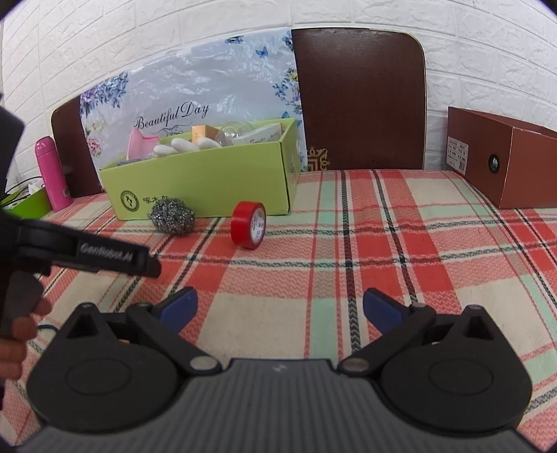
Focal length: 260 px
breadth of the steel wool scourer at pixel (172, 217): 4.3 cm
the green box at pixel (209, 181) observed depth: 29.6 cm
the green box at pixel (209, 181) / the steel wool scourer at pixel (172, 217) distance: 6.1 cm
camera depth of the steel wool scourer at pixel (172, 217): 27.2 cm
